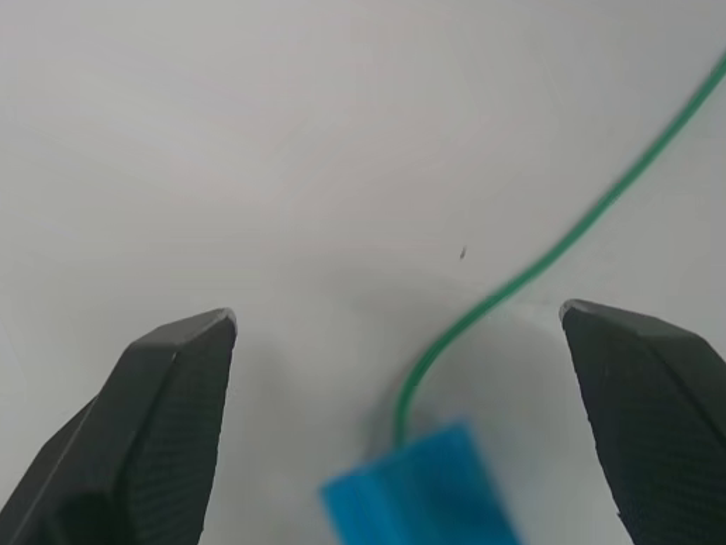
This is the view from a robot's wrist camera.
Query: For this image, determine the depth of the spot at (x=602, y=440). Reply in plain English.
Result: The camera is separated from the spot at (x=602, y=440) by 8.9 cm.
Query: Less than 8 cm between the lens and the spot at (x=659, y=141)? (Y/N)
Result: N
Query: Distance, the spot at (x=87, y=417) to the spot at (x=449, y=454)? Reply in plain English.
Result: Measured in 3D, the distance from the spot at (x=87, y=417) to the spot at (x=449, y=454) is 6.7 cm.
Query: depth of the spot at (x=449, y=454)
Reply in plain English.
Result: Along the camera's viewing axis, the spot at (x=449, y=454) is 10.6 cm out.
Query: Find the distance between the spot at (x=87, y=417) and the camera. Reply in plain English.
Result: From where the picture was taken, the spot at (x=87, y=417) is about 6.4 cm away.
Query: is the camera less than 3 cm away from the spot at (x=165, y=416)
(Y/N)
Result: N
